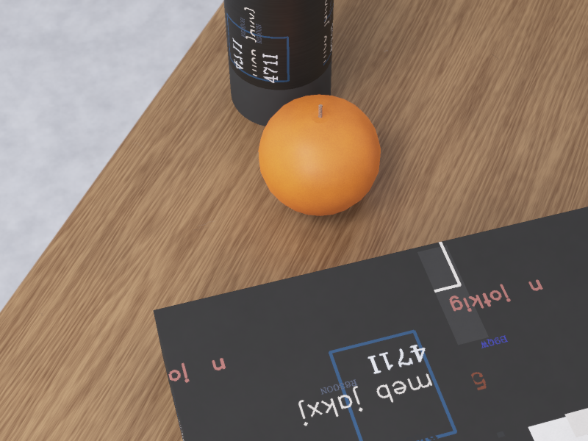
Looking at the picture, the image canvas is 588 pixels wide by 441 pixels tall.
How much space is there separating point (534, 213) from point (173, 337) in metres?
0.276

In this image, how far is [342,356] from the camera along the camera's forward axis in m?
0.609

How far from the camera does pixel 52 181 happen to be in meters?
1.970

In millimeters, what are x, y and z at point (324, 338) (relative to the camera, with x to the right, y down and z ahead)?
(18, 68, 616)

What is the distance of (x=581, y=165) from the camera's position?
30.12 inches

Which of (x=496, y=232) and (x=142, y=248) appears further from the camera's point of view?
(x=142, y=248)

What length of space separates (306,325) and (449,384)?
0.293 feet

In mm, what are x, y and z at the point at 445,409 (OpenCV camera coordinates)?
(84, 104, 588)

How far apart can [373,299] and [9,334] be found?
235 mm

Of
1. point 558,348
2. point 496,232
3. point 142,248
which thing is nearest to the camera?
point 558,348

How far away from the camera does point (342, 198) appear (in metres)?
0.698

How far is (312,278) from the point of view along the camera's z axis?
642mm

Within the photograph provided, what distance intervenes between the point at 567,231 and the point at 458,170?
12.1 cm

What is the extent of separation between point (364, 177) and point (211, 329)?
0.152m

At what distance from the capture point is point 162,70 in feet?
7.039

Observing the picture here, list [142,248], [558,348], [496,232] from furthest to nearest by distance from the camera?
[142,248], [496,232], [558,348]

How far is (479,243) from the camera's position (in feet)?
2.154

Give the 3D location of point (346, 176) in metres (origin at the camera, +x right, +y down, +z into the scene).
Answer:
(0.034, -0.028, 0.688)

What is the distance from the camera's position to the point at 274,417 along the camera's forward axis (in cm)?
58.6

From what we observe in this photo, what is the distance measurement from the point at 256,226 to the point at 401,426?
205 mm

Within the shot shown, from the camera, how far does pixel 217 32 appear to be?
851 mm

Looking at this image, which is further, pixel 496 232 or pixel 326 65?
pixel 326 65

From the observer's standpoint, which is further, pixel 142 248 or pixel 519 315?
pixel 142 248
